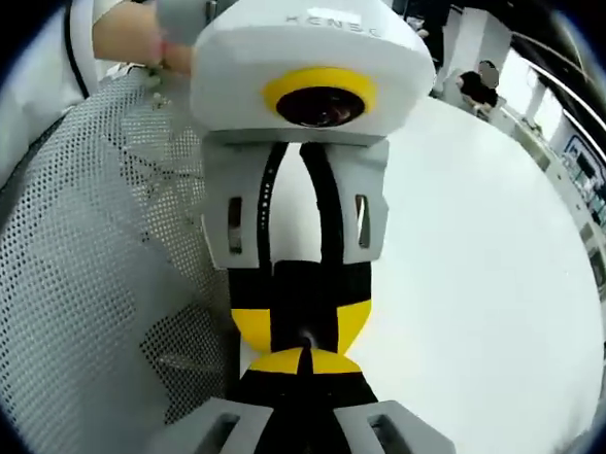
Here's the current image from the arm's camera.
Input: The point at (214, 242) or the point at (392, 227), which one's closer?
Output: The point at (214, 242)
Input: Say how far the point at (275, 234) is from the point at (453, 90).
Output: 86.4in
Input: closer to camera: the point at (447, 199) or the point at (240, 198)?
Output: The point at (240, 198)
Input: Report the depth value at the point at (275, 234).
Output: 7.5in
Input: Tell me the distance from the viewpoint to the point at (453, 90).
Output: 51.9in
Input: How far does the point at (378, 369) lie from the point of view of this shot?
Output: 5.1in
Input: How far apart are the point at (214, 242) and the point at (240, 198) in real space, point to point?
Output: 1.0in
